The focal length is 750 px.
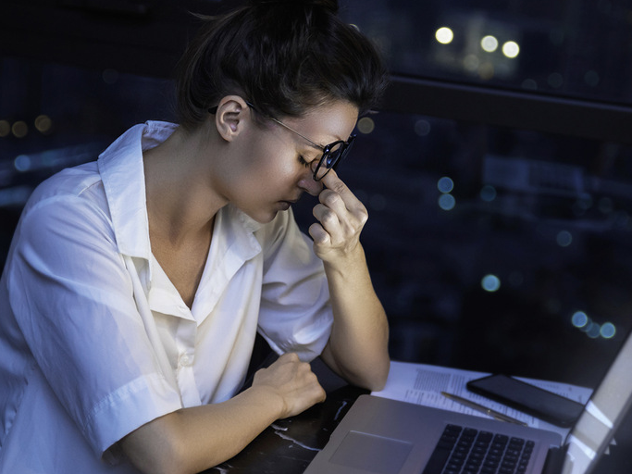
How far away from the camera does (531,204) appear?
2.07 meters

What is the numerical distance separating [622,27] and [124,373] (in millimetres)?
1517

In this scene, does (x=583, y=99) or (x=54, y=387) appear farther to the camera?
(x=583, y=99)

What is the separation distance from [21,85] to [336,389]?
4.71 ft

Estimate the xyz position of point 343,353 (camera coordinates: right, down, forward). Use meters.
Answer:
(0.05, 0.22, 1.39)

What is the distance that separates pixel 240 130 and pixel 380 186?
0.96 metres

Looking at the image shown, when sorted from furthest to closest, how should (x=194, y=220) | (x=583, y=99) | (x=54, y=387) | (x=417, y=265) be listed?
(x=417, y=265) > (x=583, y=99) > (x=194, y=220) > (x=54, y=387)

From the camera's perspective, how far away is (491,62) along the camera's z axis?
6.37 ft

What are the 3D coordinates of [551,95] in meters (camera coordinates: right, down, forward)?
(0.57, -0.34, 1.82)

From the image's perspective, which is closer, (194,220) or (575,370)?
(194,220)

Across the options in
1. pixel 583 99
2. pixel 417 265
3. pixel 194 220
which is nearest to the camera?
pixel 194 220

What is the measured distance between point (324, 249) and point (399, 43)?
818mm

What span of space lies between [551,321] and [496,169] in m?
0.45

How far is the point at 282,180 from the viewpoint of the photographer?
1.25 m

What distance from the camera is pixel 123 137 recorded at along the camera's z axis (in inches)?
53.4

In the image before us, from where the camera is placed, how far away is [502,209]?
208 cm

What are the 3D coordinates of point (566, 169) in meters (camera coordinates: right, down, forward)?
(0.68, -0.18, 2.04)

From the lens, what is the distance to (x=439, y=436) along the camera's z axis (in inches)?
45.9

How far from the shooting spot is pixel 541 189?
6.76 feet

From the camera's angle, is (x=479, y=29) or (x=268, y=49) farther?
(x=479, y=29)

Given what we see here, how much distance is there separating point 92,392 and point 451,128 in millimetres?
1357

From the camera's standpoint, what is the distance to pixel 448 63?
1.94 meters

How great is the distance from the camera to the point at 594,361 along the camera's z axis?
6.82ft
